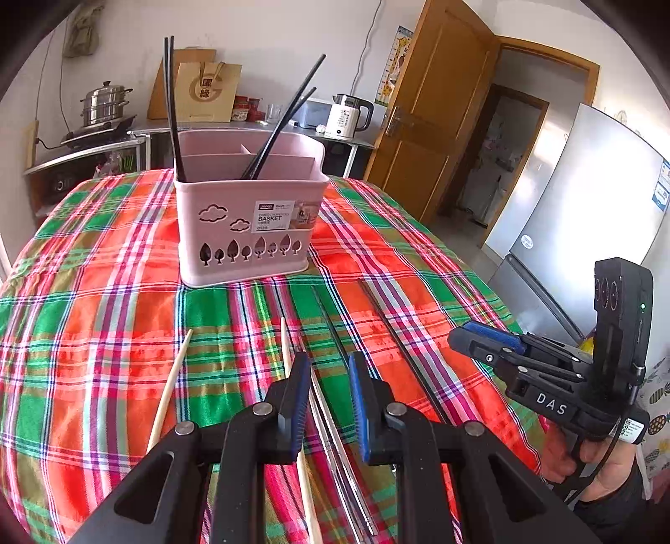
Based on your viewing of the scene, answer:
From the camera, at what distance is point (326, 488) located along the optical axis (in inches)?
5.33

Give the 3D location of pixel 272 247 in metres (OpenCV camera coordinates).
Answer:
(-0.061, -0.047, 0.257)

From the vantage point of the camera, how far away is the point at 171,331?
18.7cm

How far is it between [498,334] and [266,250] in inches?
9.03

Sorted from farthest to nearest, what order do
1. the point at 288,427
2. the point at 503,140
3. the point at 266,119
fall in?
the point at 503,140, the point at 266,119, the point at 288,427

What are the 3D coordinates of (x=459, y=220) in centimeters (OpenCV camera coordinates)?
(175.3, -100.2, 313.7)

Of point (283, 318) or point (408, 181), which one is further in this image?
point (408, 181)

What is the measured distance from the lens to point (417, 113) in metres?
1.122

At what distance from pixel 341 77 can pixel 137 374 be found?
1752mm

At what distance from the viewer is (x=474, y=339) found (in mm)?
163

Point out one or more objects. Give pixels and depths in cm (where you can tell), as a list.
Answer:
- plaid tablecloth [84, 318]
- wooden door [431, 96]: 106.5 cm
- silver fridge [586, 201]
- steel steamer pot [105, 103]
- wooden chopstick [286, 347]: 20.6 cm
- pink utensil basket [247, 218]: 21.6 cm

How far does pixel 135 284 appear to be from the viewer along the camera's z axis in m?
0.204

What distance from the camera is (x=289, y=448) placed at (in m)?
0.067

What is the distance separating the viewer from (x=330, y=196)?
0.499m

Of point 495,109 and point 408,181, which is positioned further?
point 495,109

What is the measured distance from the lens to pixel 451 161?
1.524 metres

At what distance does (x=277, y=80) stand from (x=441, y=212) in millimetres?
2488

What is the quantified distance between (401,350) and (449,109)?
1.653 meters
